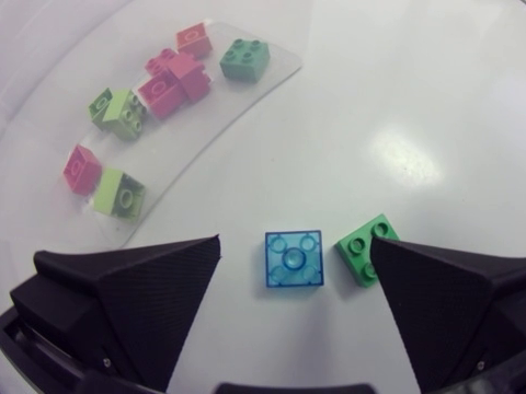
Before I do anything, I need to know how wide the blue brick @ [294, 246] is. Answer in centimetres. ~3.0 cm
